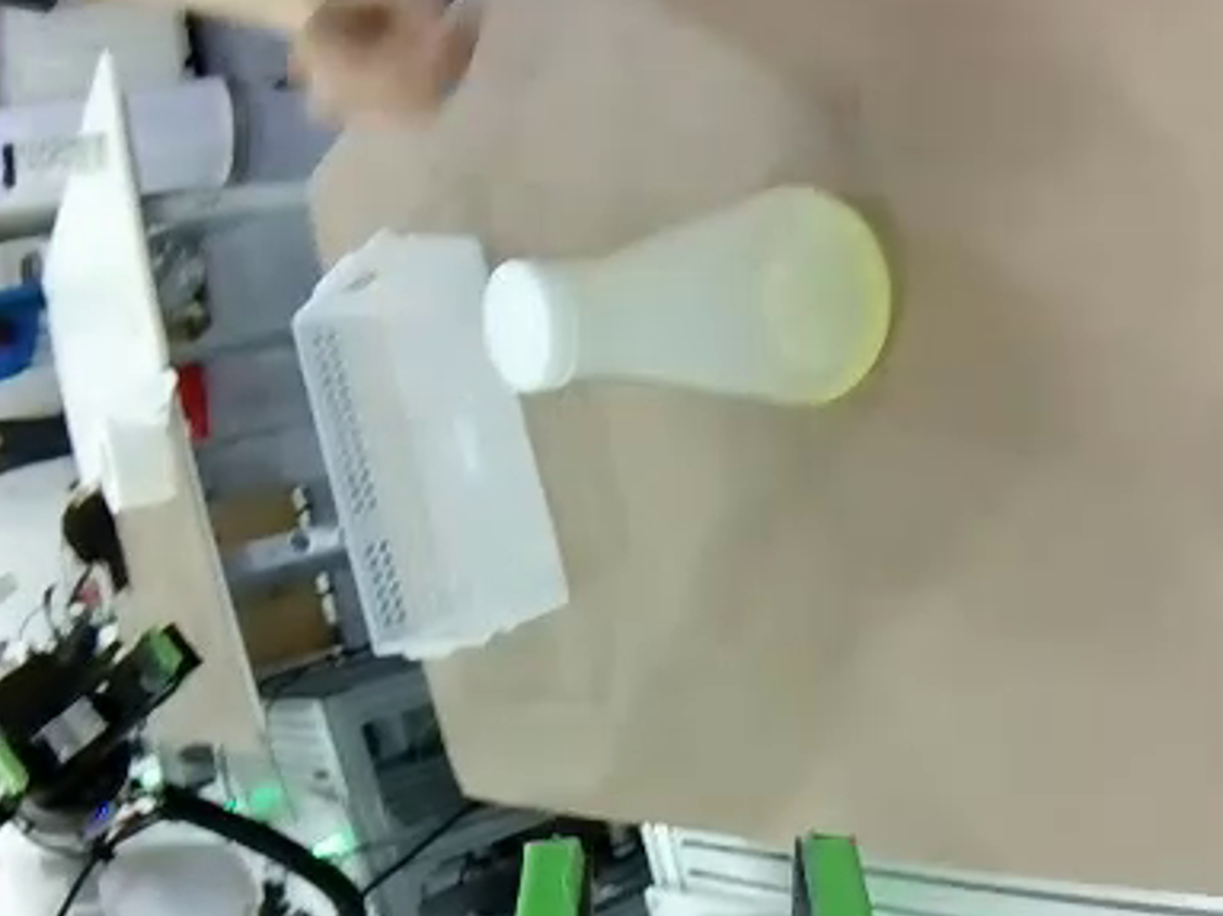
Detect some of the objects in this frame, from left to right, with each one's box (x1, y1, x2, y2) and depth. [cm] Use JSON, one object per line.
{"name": "white plastic basket", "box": [294, 233, 568, 661], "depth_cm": 91.2}
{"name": "translucent plastic bottle", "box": [482, 185, 891, 405], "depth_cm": 46.5}

